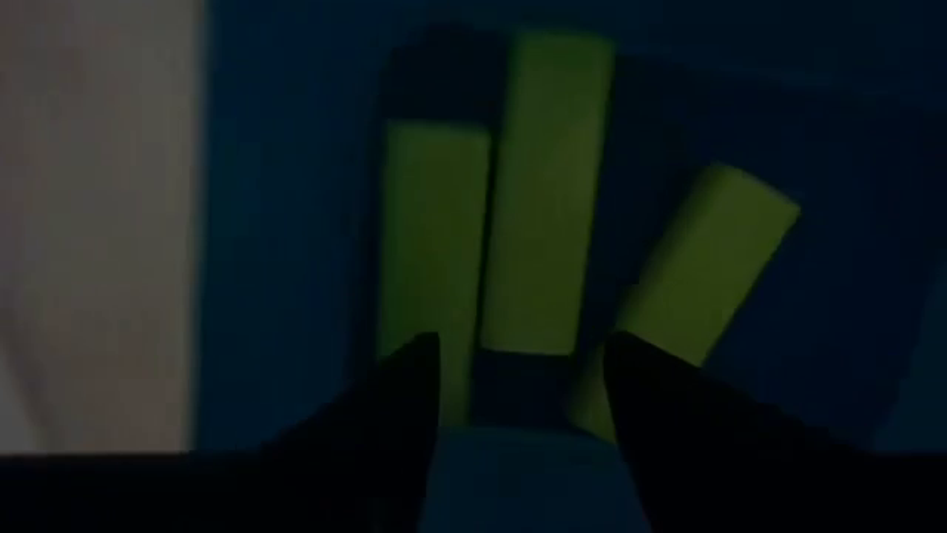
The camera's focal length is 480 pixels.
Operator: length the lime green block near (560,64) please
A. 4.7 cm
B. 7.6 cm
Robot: B.
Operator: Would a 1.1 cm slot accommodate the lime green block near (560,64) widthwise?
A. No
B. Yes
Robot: A.
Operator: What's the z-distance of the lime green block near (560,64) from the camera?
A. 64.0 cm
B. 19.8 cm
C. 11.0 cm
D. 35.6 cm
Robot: C.
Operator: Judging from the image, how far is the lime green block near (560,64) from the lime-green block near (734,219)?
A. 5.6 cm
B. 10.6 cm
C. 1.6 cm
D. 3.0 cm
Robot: A.
